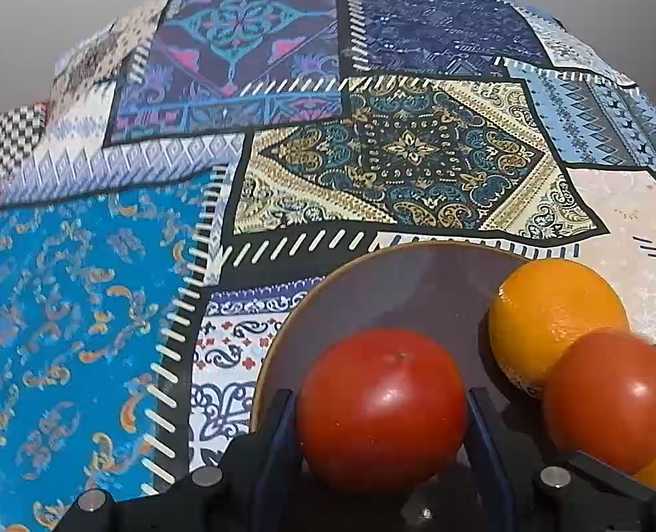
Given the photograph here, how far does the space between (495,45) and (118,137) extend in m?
0.36

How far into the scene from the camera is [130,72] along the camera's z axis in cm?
30.7

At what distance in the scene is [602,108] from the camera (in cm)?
31.0

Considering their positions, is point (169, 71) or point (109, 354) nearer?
point (109, 354)

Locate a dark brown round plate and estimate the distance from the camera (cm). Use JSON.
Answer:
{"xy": [383, 292], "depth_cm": 17.2}

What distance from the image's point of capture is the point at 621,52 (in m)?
1.23

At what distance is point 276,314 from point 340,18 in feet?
1.01

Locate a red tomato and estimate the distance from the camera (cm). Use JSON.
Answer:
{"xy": [383, 411], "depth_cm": 9.1}

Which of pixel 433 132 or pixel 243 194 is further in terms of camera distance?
pixel 433 132

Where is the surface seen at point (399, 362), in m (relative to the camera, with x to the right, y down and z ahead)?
(0.018, 0.024, 0.098)

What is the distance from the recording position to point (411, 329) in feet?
0.55

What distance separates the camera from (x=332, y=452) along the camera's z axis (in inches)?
3.64

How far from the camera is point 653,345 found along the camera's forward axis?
8.9cm

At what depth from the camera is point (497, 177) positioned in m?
0.26

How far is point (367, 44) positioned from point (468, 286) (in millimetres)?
261

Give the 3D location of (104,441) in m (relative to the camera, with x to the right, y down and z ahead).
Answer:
(-0.093, 0.067, 0.136)

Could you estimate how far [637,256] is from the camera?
0.20m

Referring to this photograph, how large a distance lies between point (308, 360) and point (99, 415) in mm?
94
